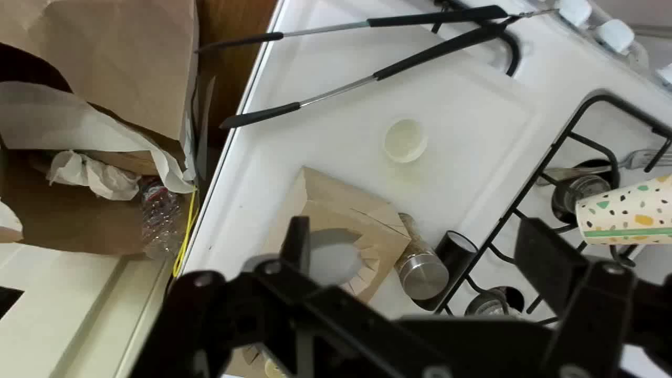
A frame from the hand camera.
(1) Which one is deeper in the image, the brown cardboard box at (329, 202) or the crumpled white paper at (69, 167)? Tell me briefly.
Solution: Farther: the crumpled white paper
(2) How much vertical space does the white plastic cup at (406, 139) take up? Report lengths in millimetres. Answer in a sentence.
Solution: Its top is 15 millimetres up.
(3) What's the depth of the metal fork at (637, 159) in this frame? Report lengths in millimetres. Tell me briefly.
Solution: Roughly 504 millimetres.
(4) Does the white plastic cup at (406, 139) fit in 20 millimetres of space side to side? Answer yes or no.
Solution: no
